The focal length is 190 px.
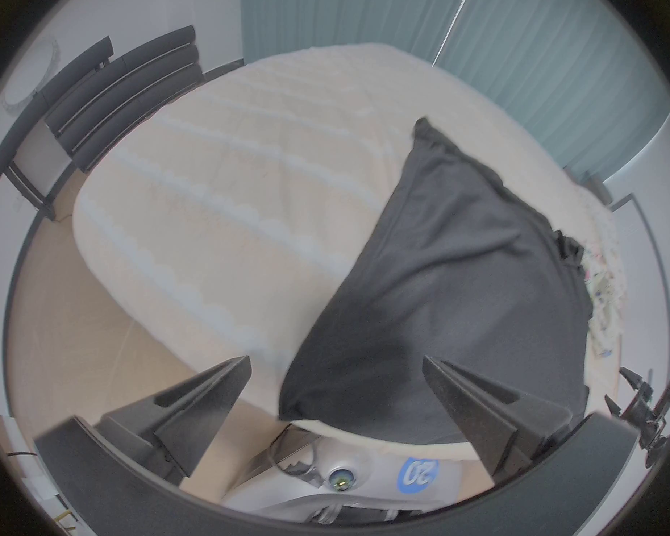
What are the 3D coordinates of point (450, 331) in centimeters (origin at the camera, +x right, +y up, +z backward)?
(9.3, -5.1, -13.2)

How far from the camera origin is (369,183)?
0.175 m

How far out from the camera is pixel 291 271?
0.441 feet

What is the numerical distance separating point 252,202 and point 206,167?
0.243ft

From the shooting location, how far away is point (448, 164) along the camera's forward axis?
20.1cm

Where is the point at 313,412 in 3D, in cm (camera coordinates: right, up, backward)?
(-1.4, -9.3, -10.3)

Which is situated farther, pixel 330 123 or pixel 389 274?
pixel 330 123

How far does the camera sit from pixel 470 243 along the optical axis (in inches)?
6.49

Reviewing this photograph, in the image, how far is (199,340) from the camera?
0.370ft

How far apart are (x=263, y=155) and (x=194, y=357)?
0.193m

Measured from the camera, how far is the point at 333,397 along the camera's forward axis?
0.348 ft

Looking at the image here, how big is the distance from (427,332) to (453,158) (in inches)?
9.15

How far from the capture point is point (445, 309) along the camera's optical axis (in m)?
0.138

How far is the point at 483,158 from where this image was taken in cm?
26.0

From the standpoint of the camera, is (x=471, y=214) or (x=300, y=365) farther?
(x=471, y=214)

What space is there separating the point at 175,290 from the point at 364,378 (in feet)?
0.498

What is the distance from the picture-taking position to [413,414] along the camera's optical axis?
110 millimetres

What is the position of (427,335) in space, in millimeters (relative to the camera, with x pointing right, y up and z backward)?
(69, -51, -128)

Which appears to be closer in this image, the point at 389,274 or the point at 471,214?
the point at 389,274

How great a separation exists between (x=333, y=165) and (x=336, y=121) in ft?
0.305

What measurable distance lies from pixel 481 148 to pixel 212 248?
46.9 cm

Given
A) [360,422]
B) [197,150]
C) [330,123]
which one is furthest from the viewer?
[330,123]

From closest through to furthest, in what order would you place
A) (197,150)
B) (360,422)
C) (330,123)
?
(360,422)
(197,150)
(330,123)
